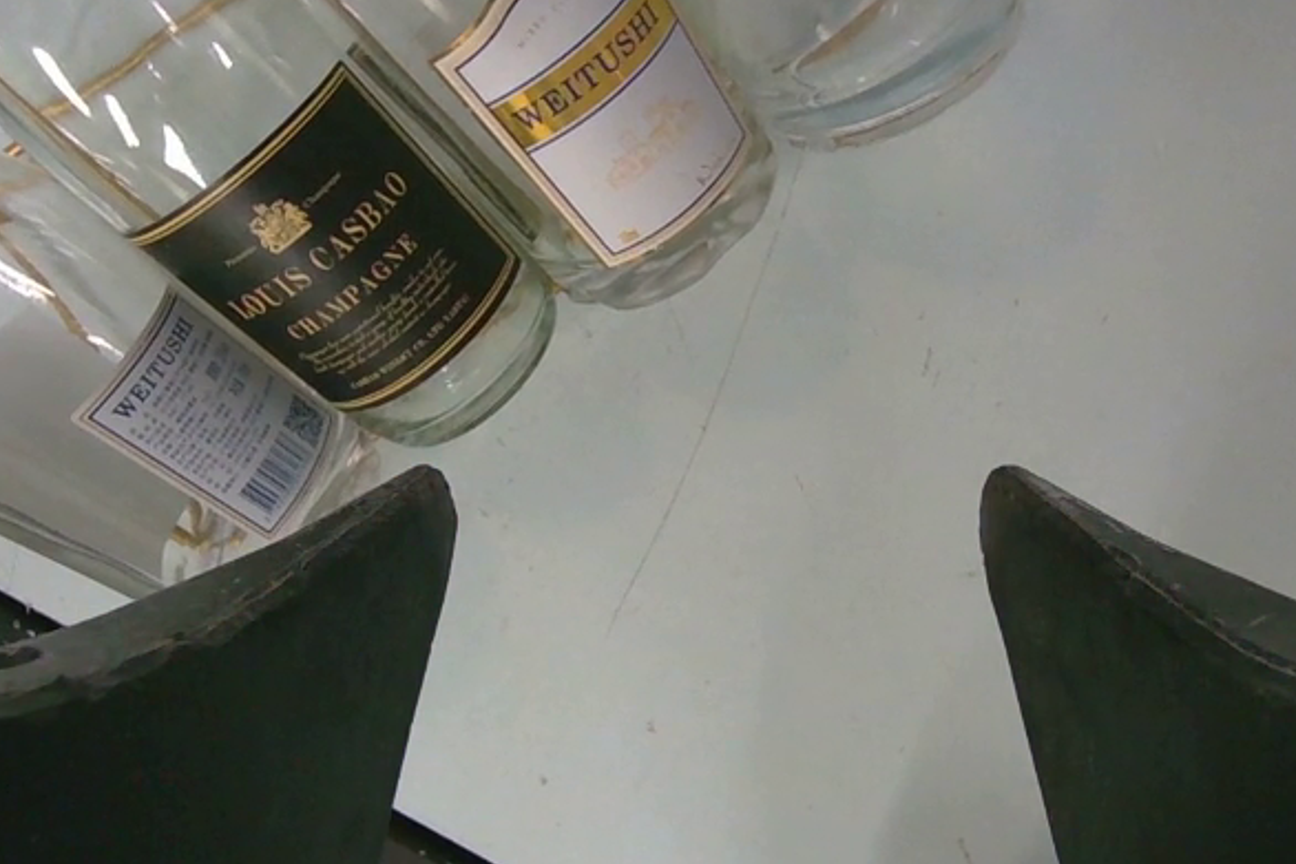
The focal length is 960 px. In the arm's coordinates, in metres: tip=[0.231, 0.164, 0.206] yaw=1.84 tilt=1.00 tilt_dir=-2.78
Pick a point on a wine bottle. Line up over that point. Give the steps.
Wine bottle: pixel (1, 370)
Spot straight below the gripper: (804, 480)
Error right in the picture ≈ -0.198 m
Error up in the picture ≈ 0.032 m
Picture right, in the arm's axes = (cos(yaw), sin(yaw)) = (cos(1.84), sin(1.84)) = (-0.266, 0.964)
Picture up, in the arm's axes = (-sin(yaw), cos(yaw)) = (-0.964, -0.266)
Move = error right × picture right + error up × picture up = -0.198 × (-0.266, 0.964) + 0.032 × (-0.964, -0.266) = (0.022, -0.199) m
New position = tip + move = (0.231, 0.164) + (0.022, -0.199) = (0.253, -0.035) m
Distance to move = √(0.022² + (-0.199)²) = 0.200 m
Lined up before the move (within 0.02 m)? 0.200 ≥ 0.02, so no
